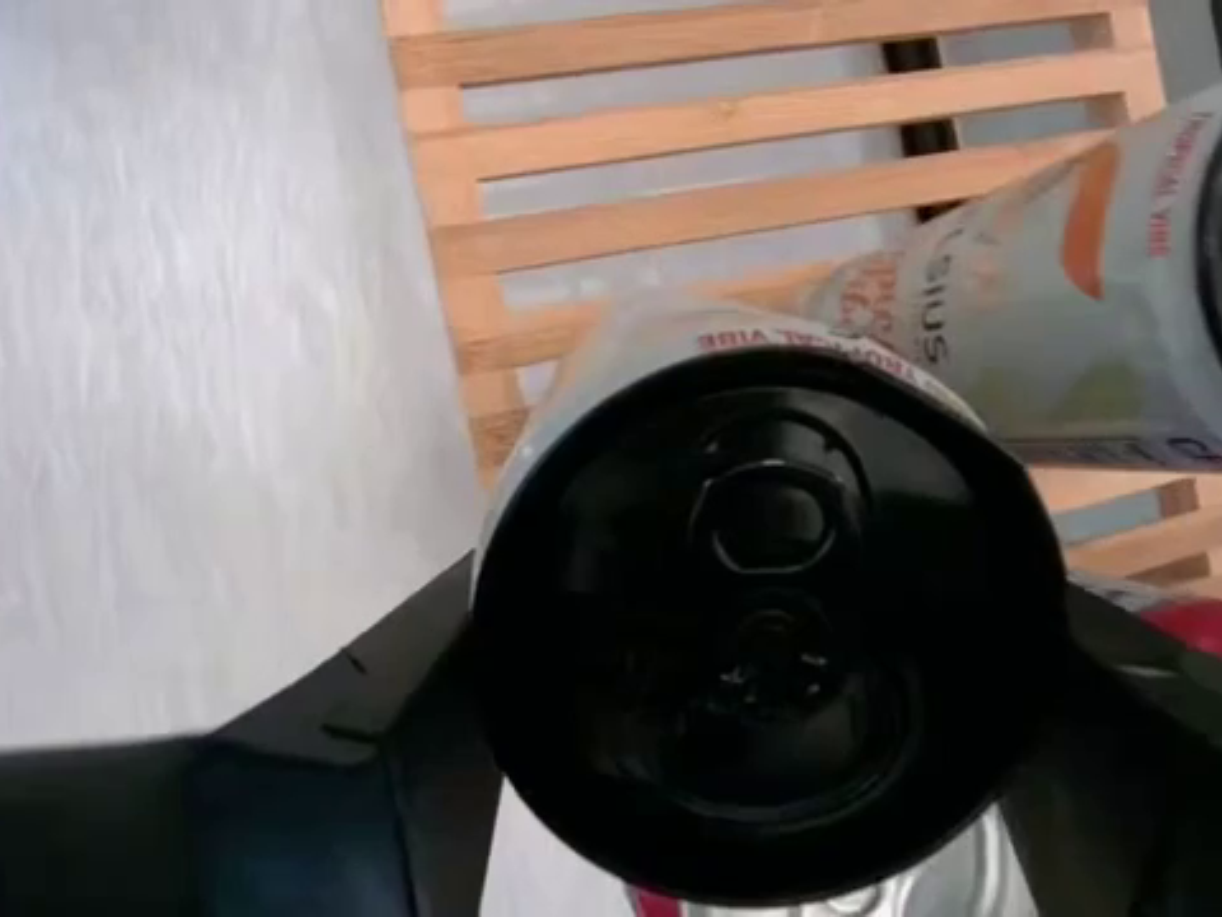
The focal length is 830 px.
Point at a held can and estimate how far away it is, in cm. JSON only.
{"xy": [765, 599], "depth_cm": 8.1}
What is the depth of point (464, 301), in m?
0.236
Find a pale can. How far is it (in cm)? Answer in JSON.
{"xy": [1220, 255], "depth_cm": 10.2}
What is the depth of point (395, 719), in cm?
6.3
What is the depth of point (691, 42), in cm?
24.9
